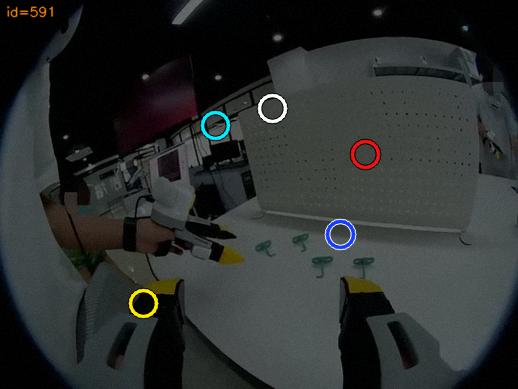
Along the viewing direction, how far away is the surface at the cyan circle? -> approximately 4808 mm
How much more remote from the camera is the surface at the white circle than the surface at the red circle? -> approximately 105 mm
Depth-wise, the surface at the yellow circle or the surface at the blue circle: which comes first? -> the surface at the yellow circle
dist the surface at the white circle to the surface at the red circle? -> approximately 287 mm
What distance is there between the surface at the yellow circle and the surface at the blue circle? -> approximately 431 mm
